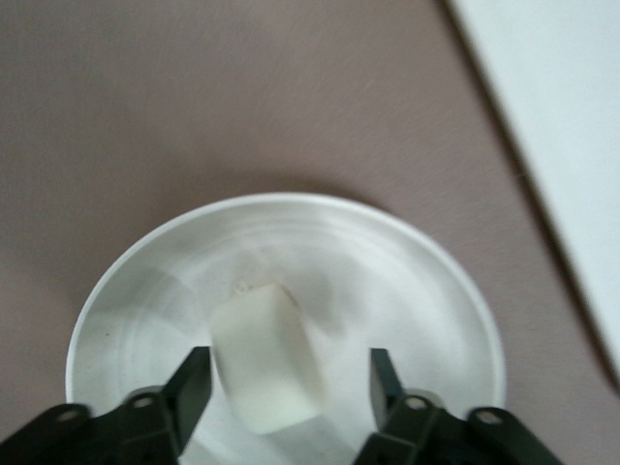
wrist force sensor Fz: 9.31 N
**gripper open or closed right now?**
The gripper is open.

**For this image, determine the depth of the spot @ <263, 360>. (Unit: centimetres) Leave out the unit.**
15.1

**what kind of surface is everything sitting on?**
a plain brownish-grey surface

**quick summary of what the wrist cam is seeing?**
A blurry view of a white block-like object with rounded edges in a round white dish, with two black gripper fingers reaching in from the bottom of the frame.

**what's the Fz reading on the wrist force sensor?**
The wrist force sensor reads 9.31 N on Fz.

